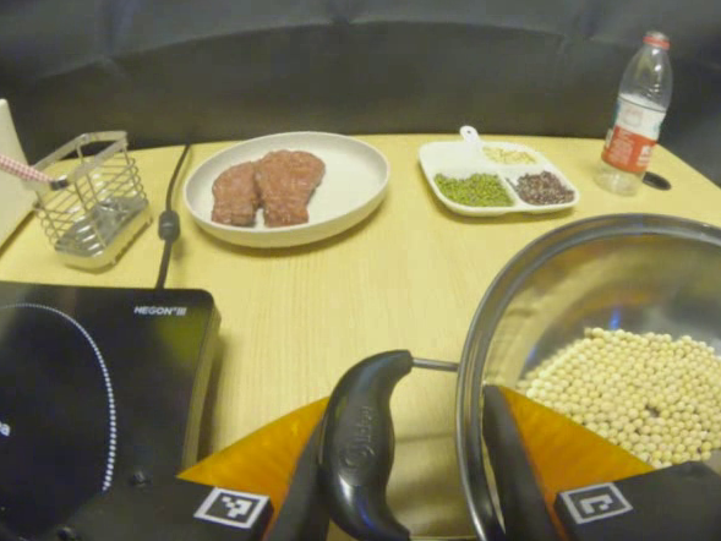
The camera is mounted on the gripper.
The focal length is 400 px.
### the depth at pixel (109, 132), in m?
0.309 meters.

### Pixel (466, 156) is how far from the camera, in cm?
41.9 centimeters.

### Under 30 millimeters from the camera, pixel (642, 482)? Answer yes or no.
No.

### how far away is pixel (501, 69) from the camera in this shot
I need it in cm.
44.3 centimeters.

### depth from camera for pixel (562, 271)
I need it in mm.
182 millimeters.

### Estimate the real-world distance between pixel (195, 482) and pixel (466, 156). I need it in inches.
17.0 inches.

